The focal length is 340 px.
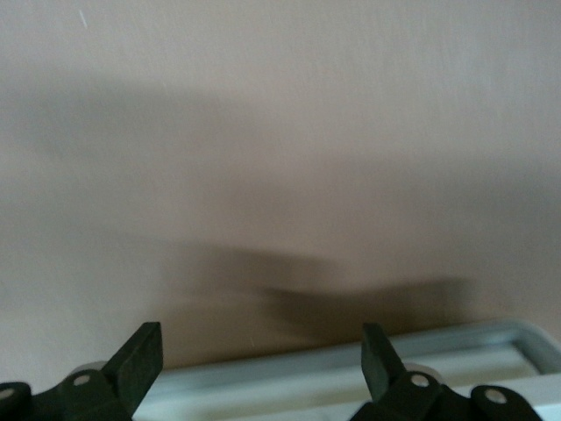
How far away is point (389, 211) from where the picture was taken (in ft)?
0.616

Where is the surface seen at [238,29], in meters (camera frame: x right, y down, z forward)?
(-0.021, -0.086, 0.158)

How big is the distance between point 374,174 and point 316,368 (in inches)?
4.86

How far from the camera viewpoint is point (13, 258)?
204 millimetres

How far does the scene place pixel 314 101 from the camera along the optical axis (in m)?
0.168

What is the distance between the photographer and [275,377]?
210 mm

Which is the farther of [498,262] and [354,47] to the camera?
[498,262]

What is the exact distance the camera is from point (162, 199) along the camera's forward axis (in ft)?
0.618

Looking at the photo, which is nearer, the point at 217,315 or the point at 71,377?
the point at 71,377

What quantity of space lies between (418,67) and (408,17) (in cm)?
2.3

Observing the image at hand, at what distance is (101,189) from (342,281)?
148 mm

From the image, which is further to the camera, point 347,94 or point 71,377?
point 347,94

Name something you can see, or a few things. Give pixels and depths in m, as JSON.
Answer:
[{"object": "drawer", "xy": [456, 346], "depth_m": 0.204}]

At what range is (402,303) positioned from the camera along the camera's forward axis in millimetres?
209

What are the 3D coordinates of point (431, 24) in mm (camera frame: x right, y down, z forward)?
(68, -88, 155)

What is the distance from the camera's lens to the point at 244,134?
0.175 m

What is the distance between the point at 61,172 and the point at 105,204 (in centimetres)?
2.8

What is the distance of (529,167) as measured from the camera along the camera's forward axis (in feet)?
0.583
